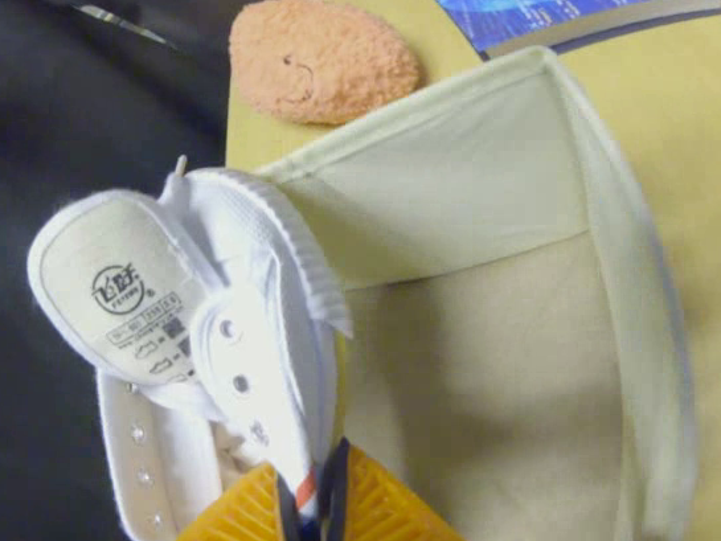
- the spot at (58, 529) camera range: 0.315 m
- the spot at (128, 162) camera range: 0.492 m
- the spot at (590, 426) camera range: 0.216 m
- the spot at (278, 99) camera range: 0.330 m
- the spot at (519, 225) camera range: 0.217 m
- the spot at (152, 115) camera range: 0.519 m
